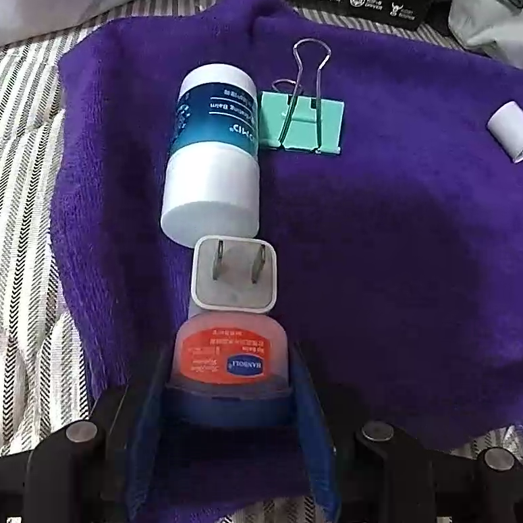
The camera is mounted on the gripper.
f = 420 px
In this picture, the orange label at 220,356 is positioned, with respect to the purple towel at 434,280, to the left.
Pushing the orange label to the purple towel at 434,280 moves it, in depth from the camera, farther
